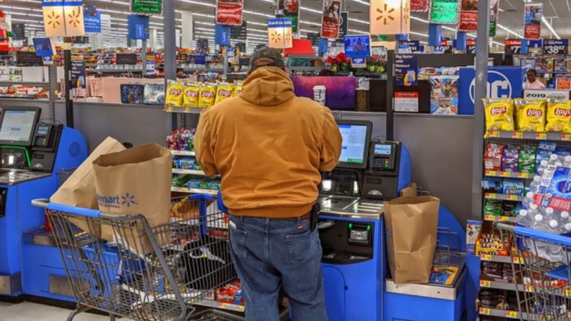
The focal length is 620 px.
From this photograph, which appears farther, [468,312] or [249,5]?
[249,5]

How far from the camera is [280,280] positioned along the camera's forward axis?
3.26m

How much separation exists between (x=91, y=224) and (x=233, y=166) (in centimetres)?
83

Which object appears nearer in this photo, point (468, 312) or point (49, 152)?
point (468, 312)

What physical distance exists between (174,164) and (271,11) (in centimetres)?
2388

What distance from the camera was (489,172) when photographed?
12.0 ft

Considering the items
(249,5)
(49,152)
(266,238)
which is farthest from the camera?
(249,5)

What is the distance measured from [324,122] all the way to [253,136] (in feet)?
1.23

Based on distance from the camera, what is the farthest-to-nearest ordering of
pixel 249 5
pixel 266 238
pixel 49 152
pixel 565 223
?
pixel 249 5
pixel 49 152
pixel 266 238
pixel 565 223

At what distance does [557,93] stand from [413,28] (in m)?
28.1

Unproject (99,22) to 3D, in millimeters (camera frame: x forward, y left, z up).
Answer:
(20740, 6168, 4610)

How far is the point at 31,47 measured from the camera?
1651 centimetres

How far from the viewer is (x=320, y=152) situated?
10.4 ft

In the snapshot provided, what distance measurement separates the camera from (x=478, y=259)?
12.2ft

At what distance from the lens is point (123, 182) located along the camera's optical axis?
315cm

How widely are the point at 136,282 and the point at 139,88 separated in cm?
286

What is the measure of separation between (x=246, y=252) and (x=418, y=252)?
1.04 metres

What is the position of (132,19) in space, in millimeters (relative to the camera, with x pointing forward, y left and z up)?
(10590, 2607, 2400)

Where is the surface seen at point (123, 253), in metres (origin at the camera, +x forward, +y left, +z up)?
(3.25, 0.84, -0.48)

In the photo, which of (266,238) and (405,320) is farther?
(405,320)

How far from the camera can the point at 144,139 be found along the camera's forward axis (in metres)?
5.49

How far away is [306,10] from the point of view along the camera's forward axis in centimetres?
2695

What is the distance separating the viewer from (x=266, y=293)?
3.20 m
